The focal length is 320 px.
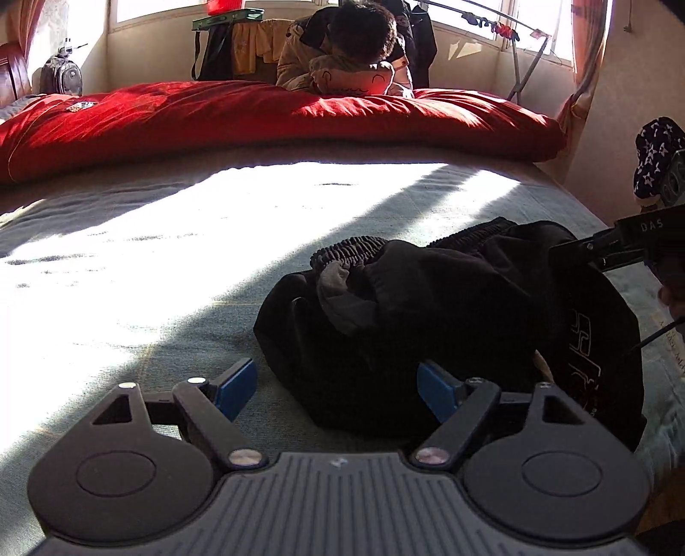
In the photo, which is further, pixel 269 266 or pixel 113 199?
pixel 113 199

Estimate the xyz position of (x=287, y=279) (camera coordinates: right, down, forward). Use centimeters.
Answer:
(-4.1, -0.8, 25.1)

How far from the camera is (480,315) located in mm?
176

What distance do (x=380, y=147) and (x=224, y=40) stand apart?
1.33m

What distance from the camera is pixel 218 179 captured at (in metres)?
0.49

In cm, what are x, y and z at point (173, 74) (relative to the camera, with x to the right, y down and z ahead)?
(-115.8, -150.0, 163.2)

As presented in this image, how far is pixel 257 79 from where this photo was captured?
4.559 feet

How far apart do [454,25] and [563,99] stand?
3.386 ft

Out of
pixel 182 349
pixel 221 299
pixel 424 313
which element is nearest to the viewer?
pixel 424 313

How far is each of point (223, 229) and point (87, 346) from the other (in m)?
0.22

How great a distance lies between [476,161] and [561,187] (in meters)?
0.30

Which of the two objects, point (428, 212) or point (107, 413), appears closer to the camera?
point (107, 413)

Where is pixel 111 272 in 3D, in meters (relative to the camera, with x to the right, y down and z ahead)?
(-0.263, -0.020, 0.302)

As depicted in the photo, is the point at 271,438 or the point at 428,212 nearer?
the point at 271,438

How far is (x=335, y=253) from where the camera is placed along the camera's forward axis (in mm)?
251

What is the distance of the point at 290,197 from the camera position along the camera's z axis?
0.45m

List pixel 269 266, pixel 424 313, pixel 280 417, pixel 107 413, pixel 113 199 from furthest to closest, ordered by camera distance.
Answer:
pixel 113 199 → pixel 269 266 → pixel 280 417 → pixel 424 313 → pixel 107 413

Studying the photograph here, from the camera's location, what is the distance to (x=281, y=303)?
24.9 cm

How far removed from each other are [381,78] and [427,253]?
2.521 feet

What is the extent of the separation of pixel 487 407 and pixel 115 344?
0.29 meters

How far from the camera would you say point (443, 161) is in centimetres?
64.1

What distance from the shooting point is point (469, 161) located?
2.236ft

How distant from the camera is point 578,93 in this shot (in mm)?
1237
